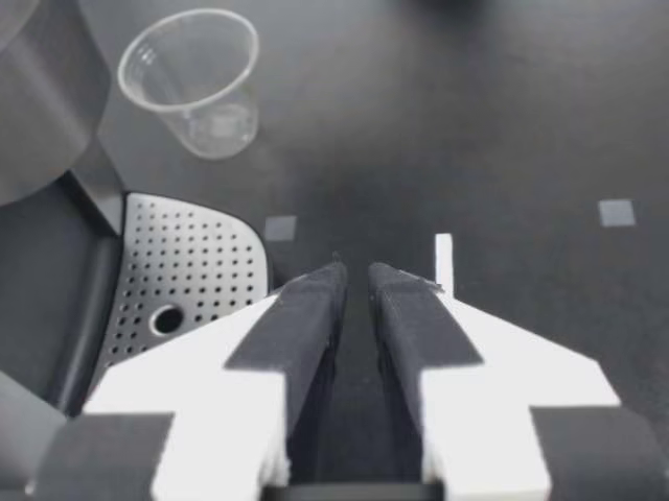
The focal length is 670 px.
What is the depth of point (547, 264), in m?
0.409
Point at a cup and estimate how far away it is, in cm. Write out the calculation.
Position in the image: (186, 68)
Edge pixels: (119, 82), (248, 84)
Size in the image = √((248 - 119)² + (84 - 82)²) = 129 px
Actual size ≈ 9.1 cm
Distance = focal length × actual size / size in the image = 670 × 9.1 / 129 = 47.3 cm
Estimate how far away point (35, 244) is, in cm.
36.1
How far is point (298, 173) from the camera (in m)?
0.483
